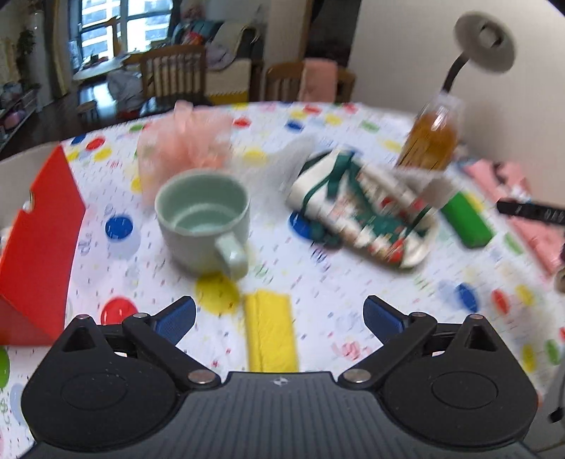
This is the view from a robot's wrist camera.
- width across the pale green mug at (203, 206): 78 mm
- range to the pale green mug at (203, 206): 268 mm
